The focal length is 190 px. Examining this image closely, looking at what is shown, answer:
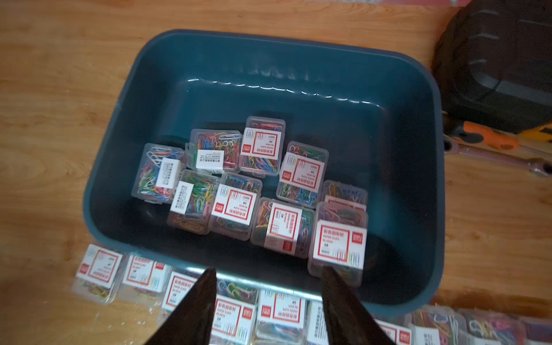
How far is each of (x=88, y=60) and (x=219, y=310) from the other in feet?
1.41

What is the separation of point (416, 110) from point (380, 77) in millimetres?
56

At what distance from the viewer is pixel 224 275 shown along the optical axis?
0.571 ft

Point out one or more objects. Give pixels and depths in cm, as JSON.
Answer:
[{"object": "paper clips", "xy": [233, 206], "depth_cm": 23.0}, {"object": "storage box", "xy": [268, 68], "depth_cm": 26.4}]

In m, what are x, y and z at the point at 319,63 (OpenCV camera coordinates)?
(0.062, -0.123, 0.243)

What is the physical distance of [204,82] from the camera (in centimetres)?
29.8

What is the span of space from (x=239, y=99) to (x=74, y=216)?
0.28m

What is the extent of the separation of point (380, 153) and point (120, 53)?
17.60 inches

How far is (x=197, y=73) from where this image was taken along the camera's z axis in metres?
0.29

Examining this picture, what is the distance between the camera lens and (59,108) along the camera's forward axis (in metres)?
0.31

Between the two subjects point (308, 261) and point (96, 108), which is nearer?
point (308, 261)

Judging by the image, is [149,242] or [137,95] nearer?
[149,242]

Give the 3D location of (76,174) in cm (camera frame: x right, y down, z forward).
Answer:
(-28.6, 0.9, 28.5)

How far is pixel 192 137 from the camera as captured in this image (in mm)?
256

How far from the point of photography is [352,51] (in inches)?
8.71

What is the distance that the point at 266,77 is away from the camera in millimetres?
276

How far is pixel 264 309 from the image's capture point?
8.17 inches

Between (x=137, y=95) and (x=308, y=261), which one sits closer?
(x=308, y=261)
